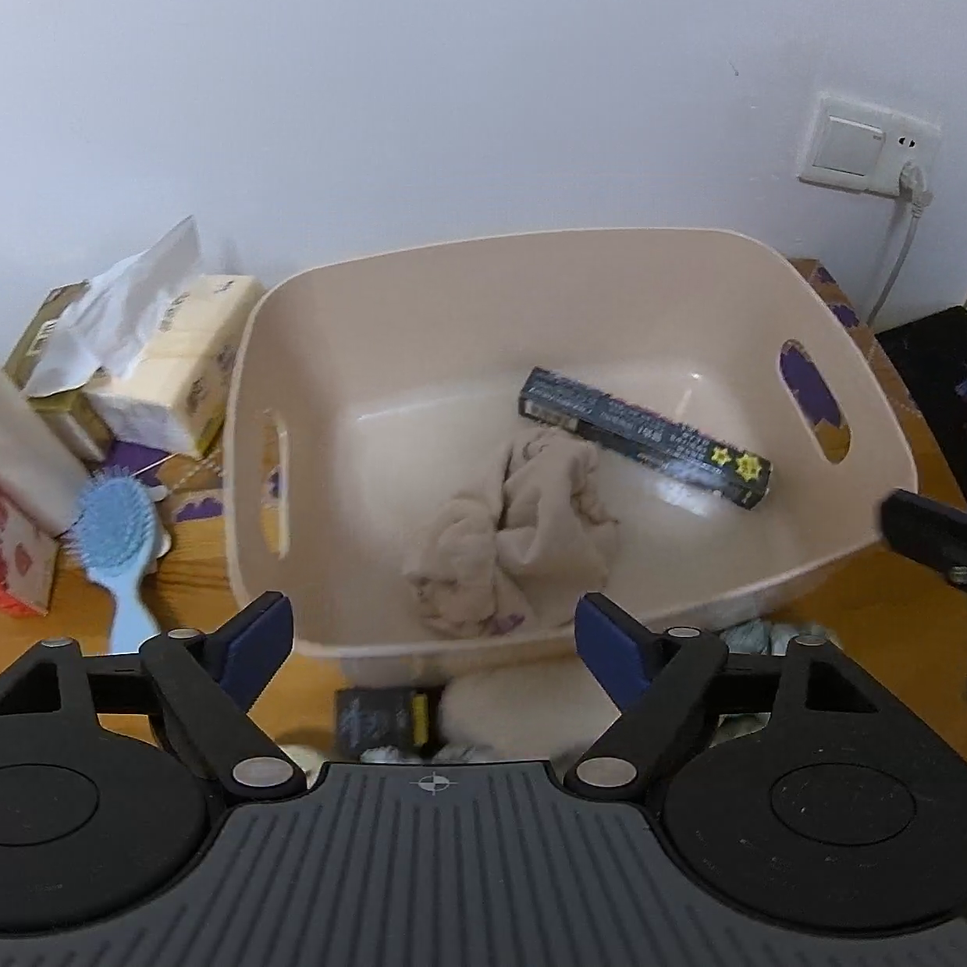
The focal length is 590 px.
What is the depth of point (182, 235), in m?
0.352
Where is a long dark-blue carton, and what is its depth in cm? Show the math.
Location: (645, 439)
Opposite edges: (635, 462), (656, 413)
Span in pixels = √((656 - 635)² + (462 - 413)²) = 53 px
Physical span ≈ 3.2 cm
Depth = focal length · physical span / span in pixels = 590 · 3.2 / 53 = 35.6 cm
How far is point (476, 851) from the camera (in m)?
0.050
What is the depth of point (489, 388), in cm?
38.7
